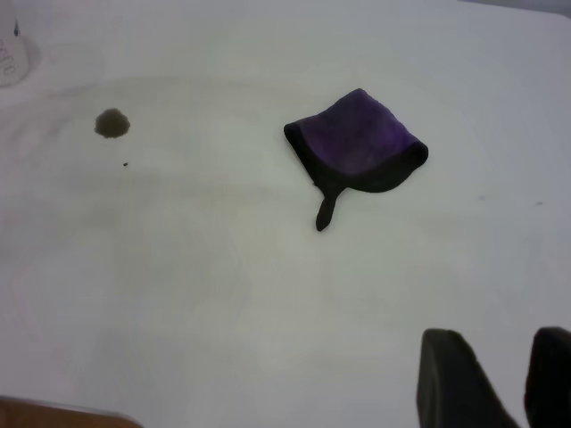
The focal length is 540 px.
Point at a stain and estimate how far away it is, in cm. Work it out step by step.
Pixel: (111, 124)
Endpoints: (95, 123), (129, 123)
Apparent span = 129 - 95 = 34 px
True span ≈ 3.6 cm
Distance = focal length × true span / apparent span = 540 × 3.6 / 34 = 57.2 cm
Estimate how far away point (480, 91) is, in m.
0.641
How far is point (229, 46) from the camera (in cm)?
66.3
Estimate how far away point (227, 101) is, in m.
0.618
